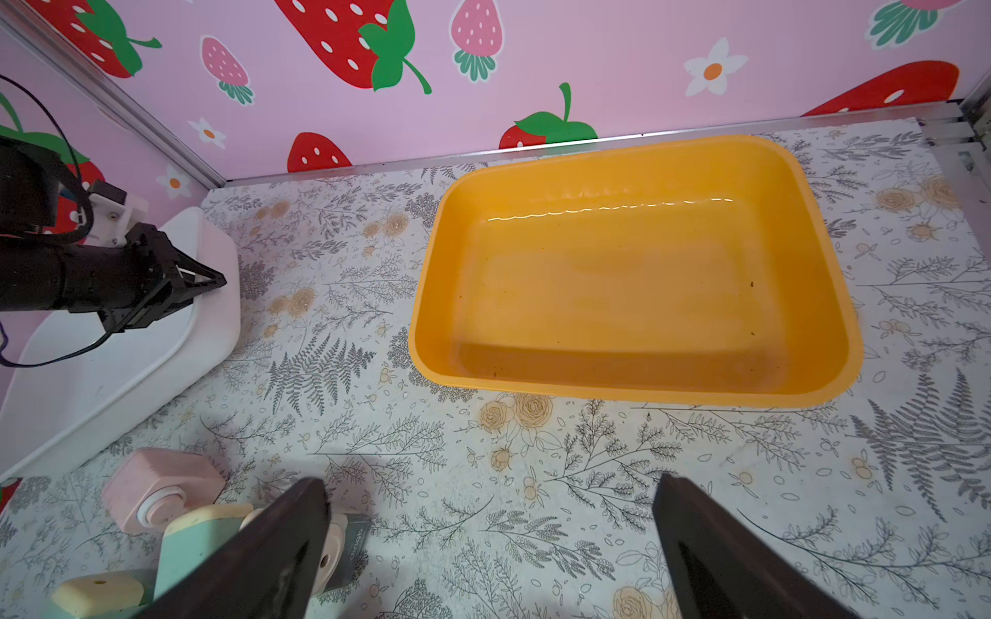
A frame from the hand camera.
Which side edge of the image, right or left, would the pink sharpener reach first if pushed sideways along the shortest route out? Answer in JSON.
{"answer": "left"}

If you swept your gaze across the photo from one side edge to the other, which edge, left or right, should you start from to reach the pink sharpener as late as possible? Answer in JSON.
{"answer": "right"}

